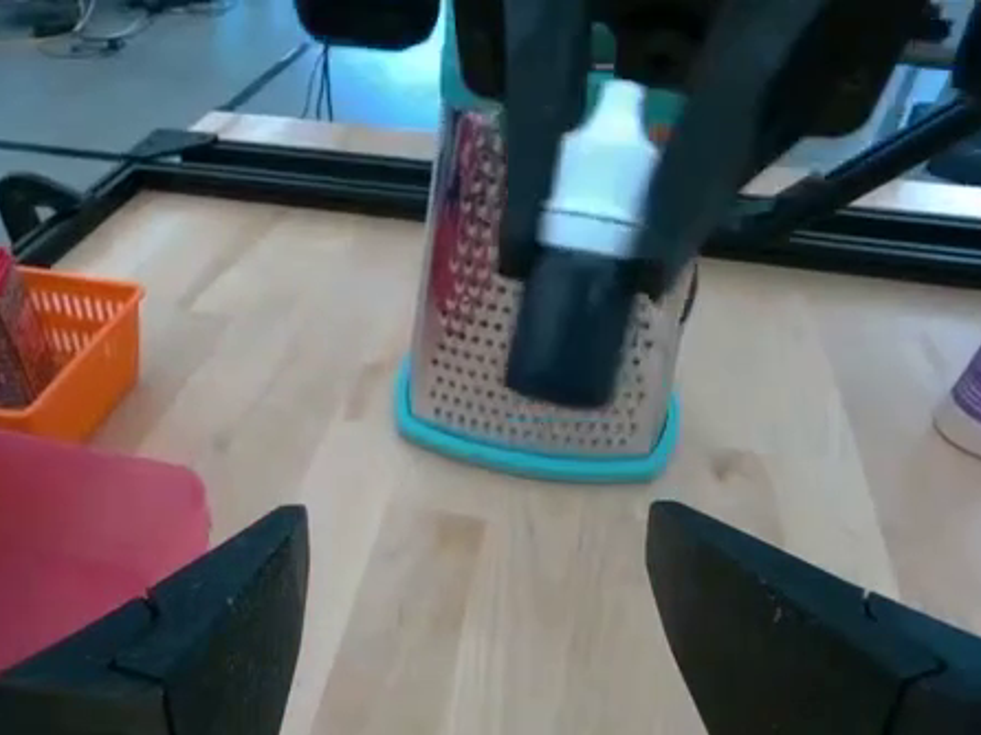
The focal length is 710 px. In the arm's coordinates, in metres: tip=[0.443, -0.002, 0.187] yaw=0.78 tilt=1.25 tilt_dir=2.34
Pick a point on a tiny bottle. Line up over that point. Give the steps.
Tiny bottle: pixel (572, 287)
Going straight down, the gripper lands: below the picture
Offset right in the picture ≈ 0.013 m
Offset up in the picture ≈ 0.018 m
Picture right, in the arm's axes = (cos(yaw), sin(yaw)) = (cos(0.78), sin(0.78)) = (0.711, 0.703)
Picture up, in the arm's axes = (-sin(yaw), cos(yaw)) = (-0.703, 0.711)
Move = offset right × picture right + offset up × picture up = 0.013 × (0.711, 0.703) + 0.018 × (-0.703, 0.711) = (-0.003, 0.022) m
New position = tip + move = (0.443, -0.002) + (-0.003, 0.022) = (0.440, 0.020) m
Distance to move = √((-0.003)² + 0.022²) = 0.022 m
Lined up already (within 0.02 m)? 0.022 ≥ 0.02, so no
